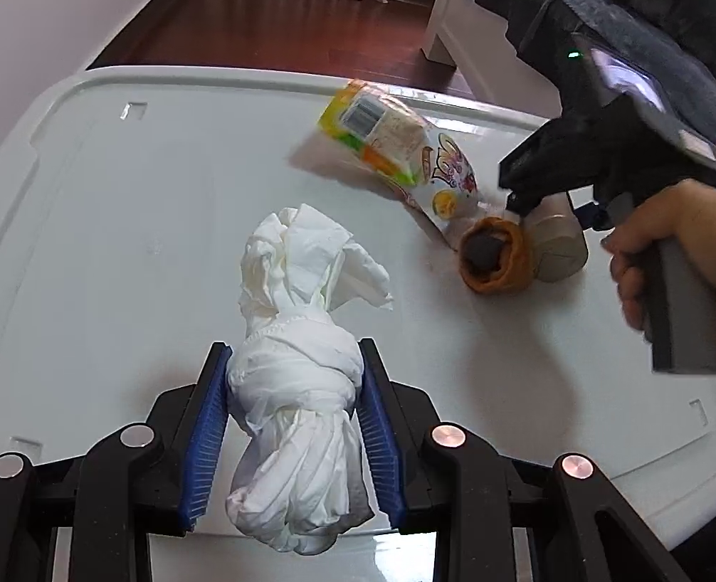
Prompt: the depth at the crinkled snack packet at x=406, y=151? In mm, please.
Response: 291

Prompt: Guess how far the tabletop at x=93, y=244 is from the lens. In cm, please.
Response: 22.8

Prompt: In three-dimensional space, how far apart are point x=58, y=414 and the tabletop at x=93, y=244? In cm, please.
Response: 10.9

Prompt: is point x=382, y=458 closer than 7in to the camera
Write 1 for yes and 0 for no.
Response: 1

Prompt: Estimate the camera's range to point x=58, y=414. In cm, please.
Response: 16.8

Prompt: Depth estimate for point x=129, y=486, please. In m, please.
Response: 0.064

